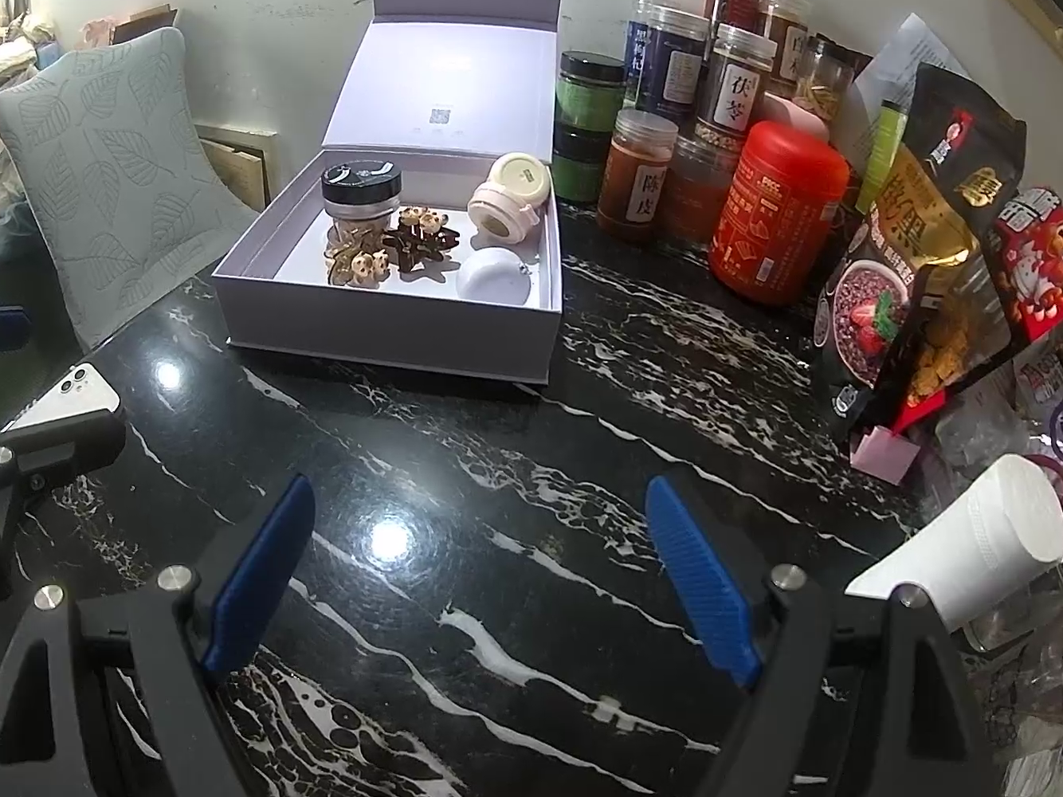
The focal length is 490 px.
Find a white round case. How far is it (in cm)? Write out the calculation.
Position in the image: (494, 278)
Edge pixels: (457, 272), (530, 278)
Apparent size = √((530 − 457)² + (278 − 272)²) = 73 px
Actual size ≈ 5.0 cm
Distance from the camera = focal length × actual size / apparent size = 490 × 5.0 / 73 = 33.6 cm
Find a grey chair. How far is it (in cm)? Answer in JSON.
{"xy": [101, 171], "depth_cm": 65.8}
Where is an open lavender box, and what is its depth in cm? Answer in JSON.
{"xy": [386, 324], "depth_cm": 29.7}
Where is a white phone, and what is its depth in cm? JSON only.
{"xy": [65, 399], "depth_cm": 25.6}
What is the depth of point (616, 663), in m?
0.189
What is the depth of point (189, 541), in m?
0.214
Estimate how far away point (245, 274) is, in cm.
32.6
